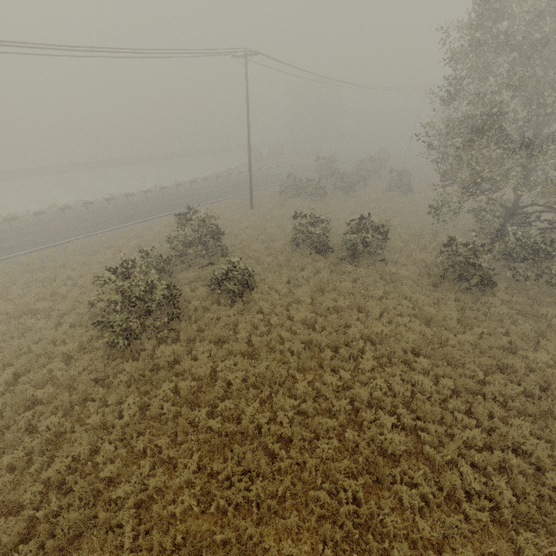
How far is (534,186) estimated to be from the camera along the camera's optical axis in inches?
512

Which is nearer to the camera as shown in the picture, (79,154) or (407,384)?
(407,384)

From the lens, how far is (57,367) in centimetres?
1028

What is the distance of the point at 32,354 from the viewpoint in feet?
34.9

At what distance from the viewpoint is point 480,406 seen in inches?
331

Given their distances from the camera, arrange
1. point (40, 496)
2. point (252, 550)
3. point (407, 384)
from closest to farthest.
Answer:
1. point (252, 550)
2. point (40, 496)
3. point (407, 384)

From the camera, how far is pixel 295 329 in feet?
39.7

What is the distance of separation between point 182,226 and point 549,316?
18.6 meters

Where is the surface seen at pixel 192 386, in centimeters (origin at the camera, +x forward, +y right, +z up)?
(935, -288, -364)

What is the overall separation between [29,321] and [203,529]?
454 inches

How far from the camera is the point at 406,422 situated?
8.30m

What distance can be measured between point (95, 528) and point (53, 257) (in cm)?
1719

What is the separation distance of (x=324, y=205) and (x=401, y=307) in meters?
17.5

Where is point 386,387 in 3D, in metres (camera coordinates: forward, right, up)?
(9.23, 3.59, -3.62)

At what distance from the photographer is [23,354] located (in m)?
11.2

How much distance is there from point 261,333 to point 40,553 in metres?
8.27

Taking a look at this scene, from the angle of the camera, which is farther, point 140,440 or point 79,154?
point 79,154

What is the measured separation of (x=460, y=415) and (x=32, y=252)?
25666 millimetres

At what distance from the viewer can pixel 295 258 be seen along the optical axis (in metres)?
17.4

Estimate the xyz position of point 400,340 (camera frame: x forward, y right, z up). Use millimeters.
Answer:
(11430, 5018, -2554)

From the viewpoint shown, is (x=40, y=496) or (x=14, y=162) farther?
(x=14, y=162)

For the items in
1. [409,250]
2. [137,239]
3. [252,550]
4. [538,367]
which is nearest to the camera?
[252,550]

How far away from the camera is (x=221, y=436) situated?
8297 mm
